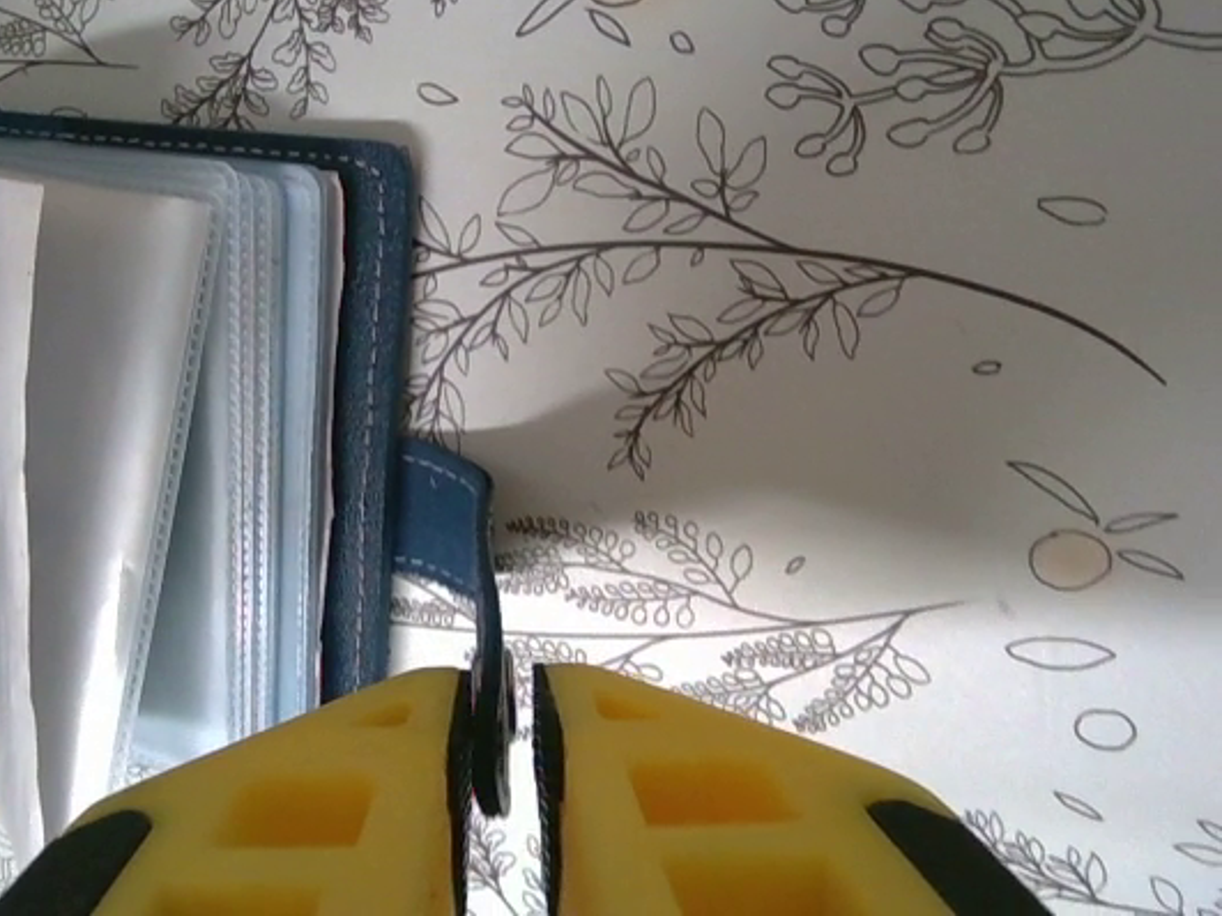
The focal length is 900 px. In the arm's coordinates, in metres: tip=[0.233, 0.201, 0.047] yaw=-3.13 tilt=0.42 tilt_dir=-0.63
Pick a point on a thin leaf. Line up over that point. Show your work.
Thin leaf: at (1041, 477)
Where the gripper would land: (587, 568)
Gap right in the image ≈ 0.055 m
Gap up in the image ≈ 0.018 m
Image right, in the arm's axes = (cos(yaw), sin(yaw)) = (cos(-3.13), sin(-3.13)) = (-1.000, -0.012)
Image up, in the arm's axes = (-sin(yaw), cos(yaw)) = (0.012, -1.000)
Move = gap right × image right + gap up × image up = 0.055 × (-1.000, -0.012) + 0.018 × (0.012, -1.000) = (-0.055, -0.019) m
Target = tip + move = (0.233, 0.201) + (-0.055, -0.019) = (0.178, 0.182) m
Length of the move = √((-0.055)² + (-0.019)²) = 0.058 m
Lined up already (within 0.02 m)? 0.058 ≥ 0.02, so no
